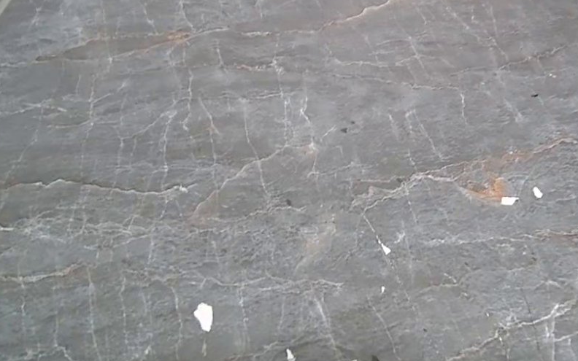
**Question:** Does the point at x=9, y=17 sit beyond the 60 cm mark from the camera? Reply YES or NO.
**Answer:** NO

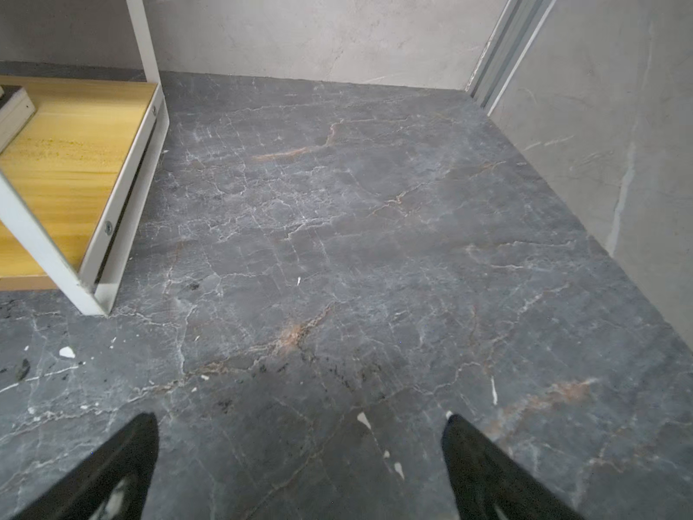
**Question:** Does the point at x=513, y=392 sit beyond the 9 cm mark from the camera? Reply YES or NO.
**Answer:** YES

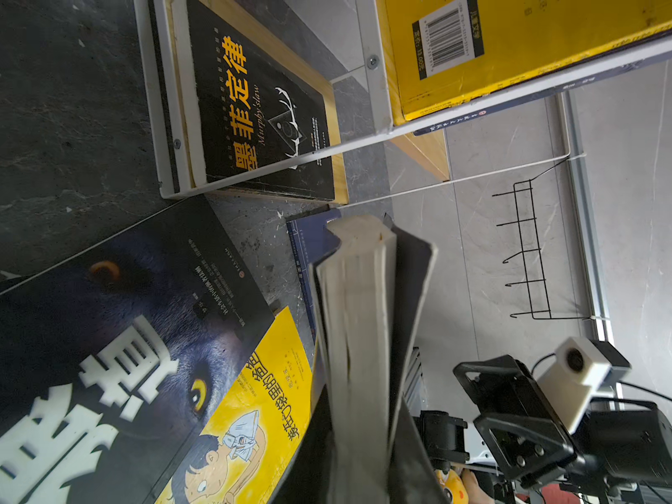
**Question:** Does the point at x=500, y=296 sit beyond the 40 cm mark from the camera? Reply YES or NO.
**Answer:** YES

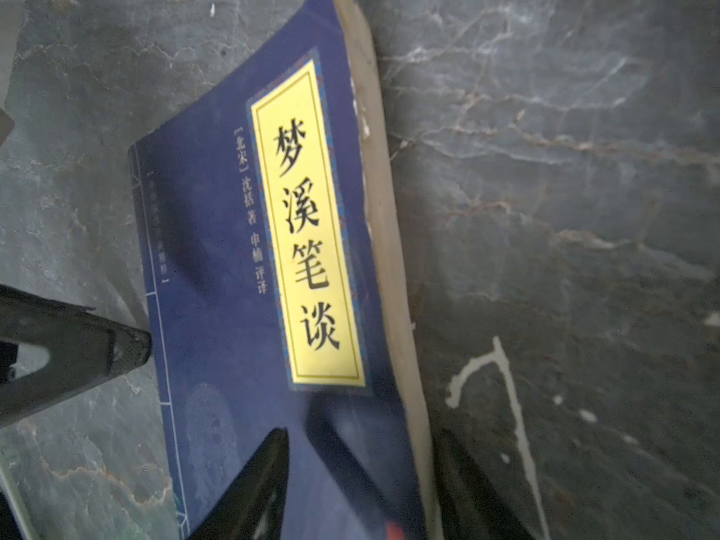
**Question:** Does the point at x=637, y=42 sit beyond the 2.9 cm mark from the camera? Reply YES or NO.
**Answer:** YES

